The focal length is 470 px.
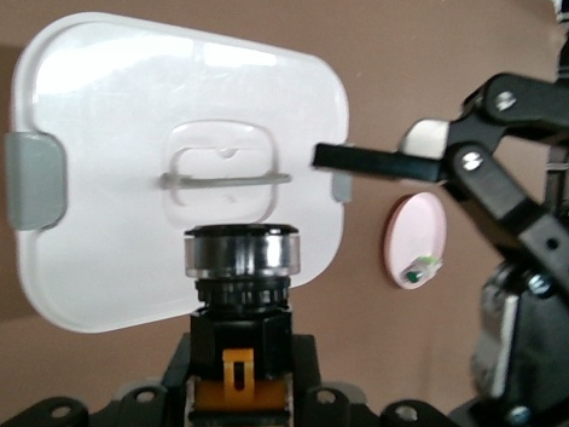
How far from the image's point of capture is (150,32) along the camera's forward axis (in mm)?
345

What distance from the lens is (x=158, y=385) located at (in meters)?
0.12

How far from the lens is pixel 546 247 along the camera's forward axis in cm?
13.5

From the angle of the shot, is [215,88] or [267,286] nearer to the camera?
[267,286]

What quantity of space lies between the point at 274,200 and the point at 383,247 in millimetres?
438

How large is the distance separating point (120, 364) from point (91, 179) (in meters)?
0.28

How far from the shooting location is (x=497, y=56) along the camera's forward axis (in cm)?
104.1

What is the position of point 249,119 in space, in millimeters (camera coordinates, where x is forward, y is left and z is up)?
(421, 32, 85)

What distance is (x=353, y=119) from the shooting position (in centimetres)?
74.4

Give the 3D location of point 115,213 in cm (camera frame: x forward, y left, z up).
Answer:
(34.8, 12.7, 0.0)

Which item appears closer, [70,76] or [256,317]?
[256,317]

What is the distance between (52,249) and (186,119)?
0.14m

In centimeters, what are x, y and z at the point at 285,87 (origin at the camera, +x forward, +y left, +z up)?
(44.4, -0.1, 12.0)

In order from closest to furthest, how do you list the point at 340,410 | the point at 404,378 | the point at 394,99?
the point at 340,410, the point at 394,99, the point at 404,378

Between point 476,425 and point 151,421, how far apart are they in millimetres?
97

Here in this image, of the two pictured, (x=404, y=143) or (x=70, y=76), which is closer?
(x=404, y=143)

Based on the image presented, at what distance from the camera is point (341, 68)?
709 millimetres

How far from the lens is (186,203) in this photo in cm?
38.9

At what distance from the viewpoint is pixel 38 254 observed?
31.5 centimetres

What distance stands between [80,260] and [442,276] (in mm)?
834

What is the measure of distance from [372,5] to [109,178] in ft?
1.87

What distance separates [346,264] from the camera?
78.2 cm

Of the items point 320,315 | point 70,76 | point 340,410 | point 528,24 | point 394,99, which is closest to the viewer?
point 340,410
